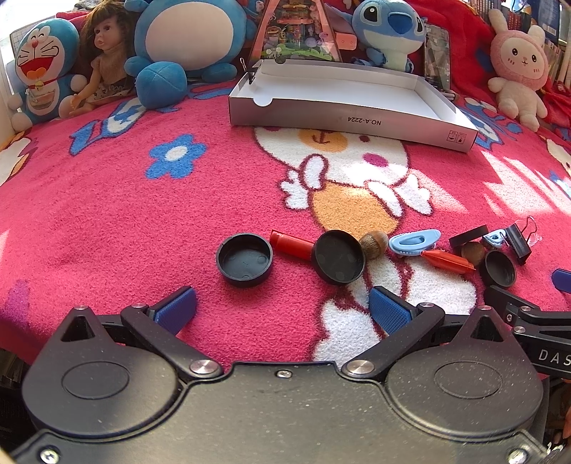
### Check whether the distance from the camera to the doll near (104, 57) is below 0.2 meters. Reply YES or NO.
NO

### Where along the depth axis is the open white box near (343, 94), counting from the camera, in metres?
0.367

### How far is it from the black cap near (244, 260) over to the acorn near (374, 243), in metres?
0.081

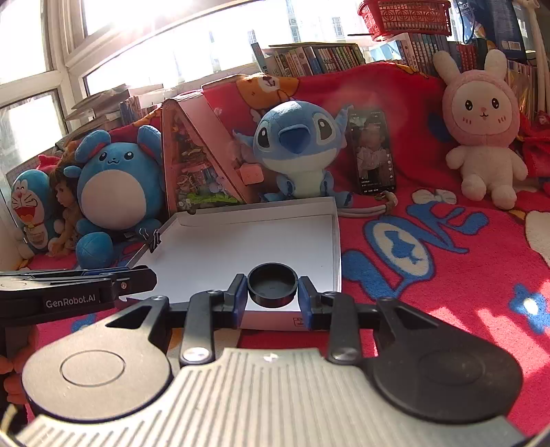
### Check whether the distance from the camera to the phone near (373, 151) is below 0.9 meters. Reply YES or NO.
YES

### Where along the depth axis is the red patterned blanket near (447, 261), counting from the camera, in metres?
0.264

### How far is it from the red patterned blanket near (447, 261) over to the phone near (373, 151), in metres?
0.258

